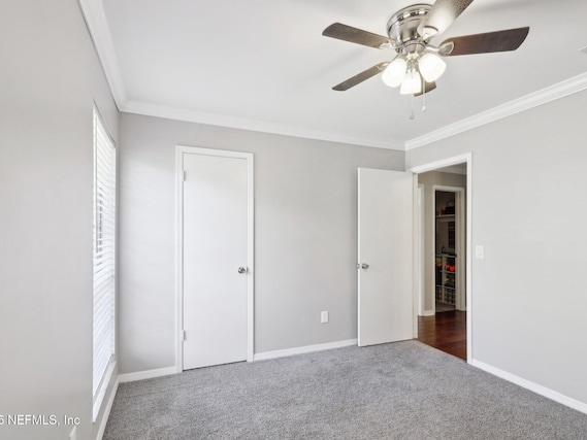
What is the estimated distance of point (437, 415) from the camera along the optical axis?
228 cm

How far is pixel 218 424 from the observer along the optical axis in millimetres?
2202

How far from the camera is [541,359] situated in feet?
8.54

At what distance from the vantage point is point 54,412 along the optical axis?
3.89 feet

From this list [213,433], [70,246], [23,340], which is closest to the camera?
[23,340]

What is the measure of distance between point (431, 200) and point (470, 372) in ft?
9.28

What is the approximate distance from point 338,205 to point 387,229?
67cm

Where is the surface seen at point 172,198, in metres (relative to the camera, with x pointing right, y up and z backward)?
(-1.14, 0.21, -3.00)

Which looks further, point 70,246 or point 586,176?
point 586,176

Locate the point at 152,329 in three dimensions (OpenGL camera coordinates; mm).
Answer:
(-1291, -998, -2904)

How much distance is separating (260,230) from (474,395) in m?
2.37

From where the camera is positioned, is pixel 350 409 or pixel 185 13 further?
pixel 350 409

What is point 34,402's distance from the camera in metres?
1.02

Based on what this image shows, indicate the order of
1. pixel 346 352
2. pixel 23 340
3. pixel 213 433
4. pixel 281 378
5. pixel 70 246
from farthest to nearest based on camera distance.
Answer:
pixel 346 352
pixel 281 378
pixel 213 433
pixel 70 246
pixel 23 340

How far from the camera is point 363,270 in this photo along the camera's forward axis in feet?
12.1

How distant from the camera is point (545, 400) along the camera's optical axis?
2494 millimetres

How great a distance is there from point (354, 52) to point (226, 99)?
1238mm

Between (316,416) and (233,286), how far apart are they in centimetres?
141

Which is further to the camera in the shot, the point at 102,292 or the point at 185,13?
the point at 102,292

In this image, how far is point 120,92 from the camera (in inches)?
101

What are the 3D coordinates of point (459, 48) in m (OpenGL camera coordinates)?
(0.84, 0.86, -1.58)

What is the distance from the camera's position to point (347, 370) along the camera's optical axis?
304 centimetres

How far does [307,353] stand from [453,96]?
2895 millimetres
